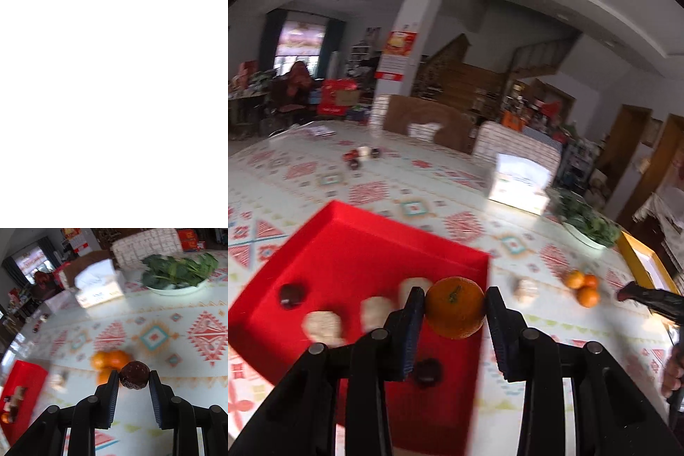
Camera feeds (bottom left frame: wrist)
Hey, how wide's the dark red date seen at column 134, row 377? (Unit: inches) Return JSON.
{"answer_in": 1.0}
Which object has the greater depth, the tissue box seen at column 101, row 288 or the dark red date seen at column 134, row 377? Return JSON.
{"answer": "tissue box"}
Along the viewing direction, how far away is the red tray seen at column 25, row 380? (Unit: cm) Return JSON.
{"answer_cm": 28.9}
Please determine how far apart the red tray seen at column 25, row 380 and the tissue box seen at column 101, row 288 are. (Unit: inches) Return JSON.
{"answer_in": 13.8}
